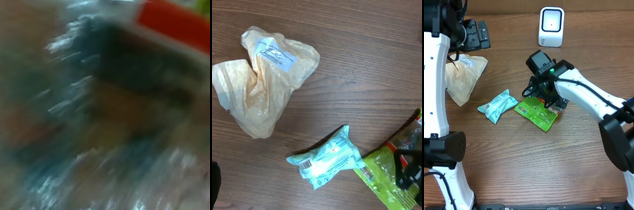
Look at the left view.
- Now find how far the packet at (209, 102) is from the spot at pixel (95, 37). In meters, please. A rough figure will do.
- 0.04 meters
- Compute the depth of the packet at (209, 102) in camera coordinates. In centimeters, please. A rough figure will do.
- 10 centimeters
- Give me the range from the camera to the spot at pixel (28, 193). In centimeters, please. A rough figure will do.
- 13 centimeters
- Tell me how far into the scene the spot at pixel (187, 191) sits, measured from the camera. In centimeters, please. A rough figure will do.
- 11 centimeters
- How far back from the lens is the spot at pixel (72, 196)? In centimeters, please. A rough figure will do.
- 12 centimeters
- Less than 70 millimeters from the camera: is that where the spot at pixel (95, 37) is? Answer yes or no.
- no
